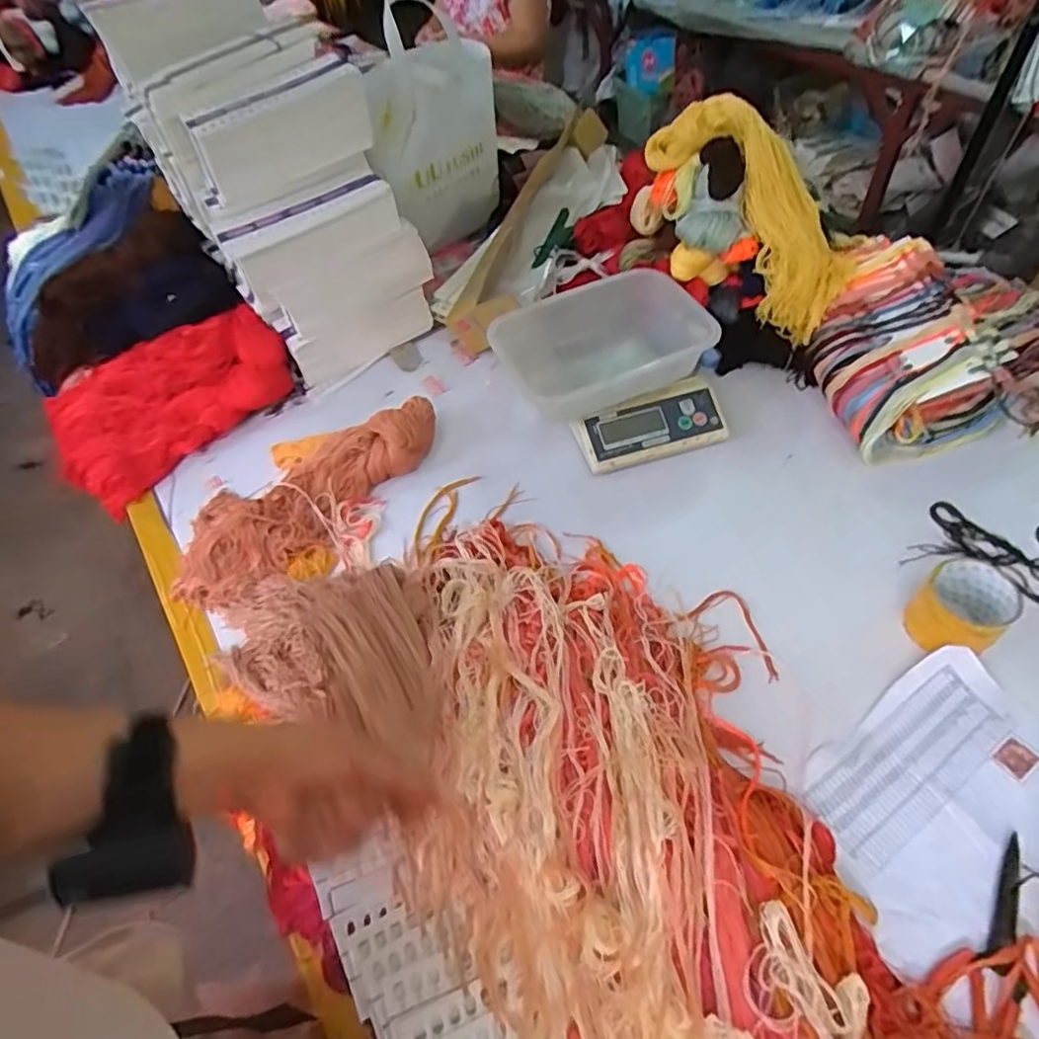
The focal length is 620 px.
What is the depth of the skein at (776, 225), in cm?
87.6
